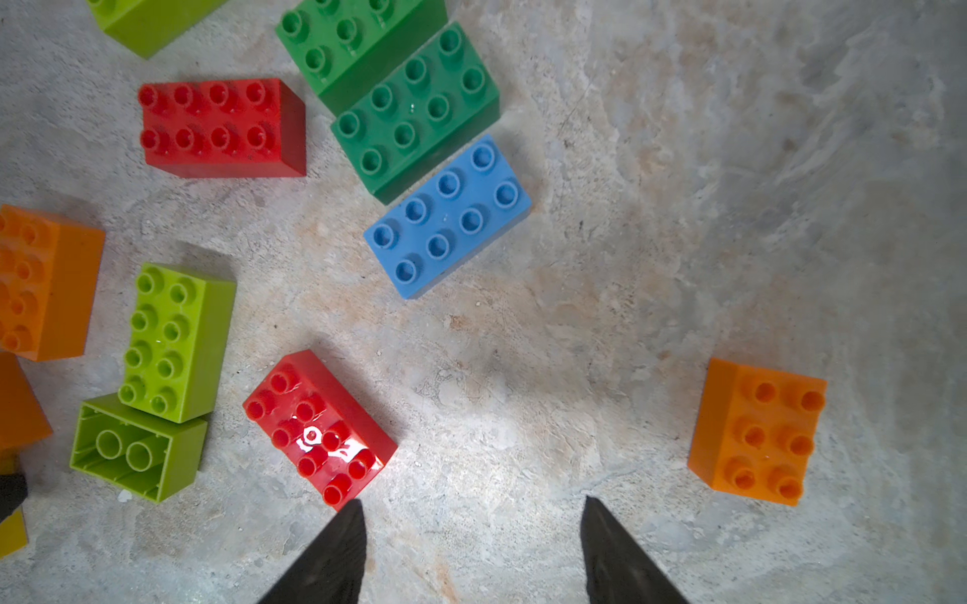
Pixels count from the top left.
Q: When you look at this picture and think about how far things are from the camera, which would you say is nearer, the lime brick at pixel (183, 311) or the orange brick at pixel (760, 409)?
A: the orange brick
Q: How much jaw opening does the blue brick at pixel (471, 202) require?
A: about 0.034m
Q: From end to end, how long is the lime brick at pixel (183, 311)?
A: about 0.066m
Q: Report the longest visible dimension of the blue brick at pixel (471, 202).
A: about 0.065m
